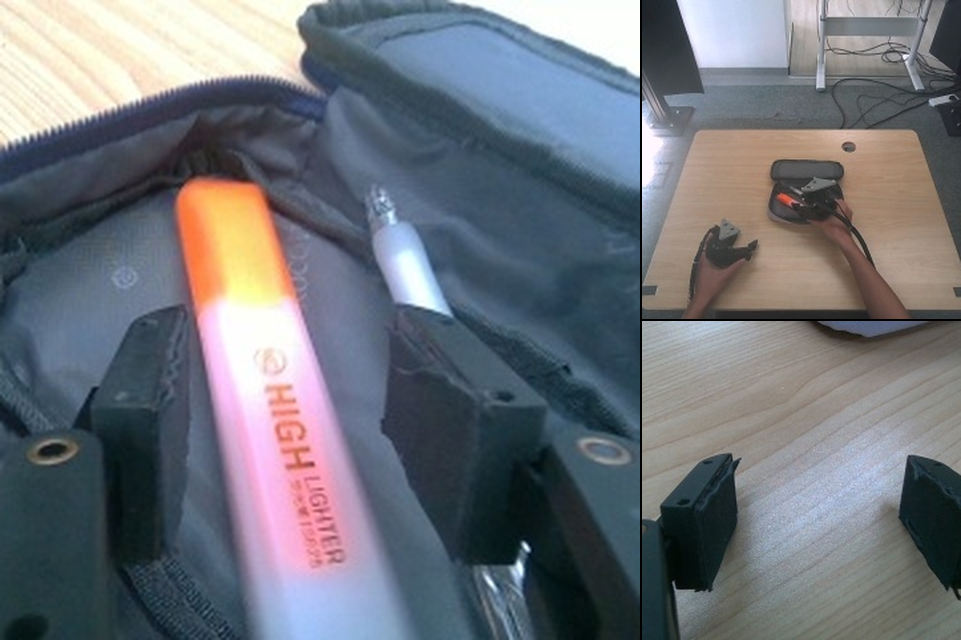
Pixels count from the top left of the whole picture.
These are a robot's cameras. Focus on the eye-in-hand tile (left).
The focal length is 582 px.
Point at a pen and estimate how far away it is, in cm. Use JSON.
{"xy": [404, 262], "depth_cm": 13.7}
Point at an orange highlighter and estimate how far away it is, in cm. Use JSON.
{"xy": [265, 361], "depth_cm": 10.7}
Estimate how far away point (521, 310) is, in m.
0.143
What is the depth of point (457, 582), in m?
0.113
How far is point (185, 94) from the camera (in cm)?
15.1
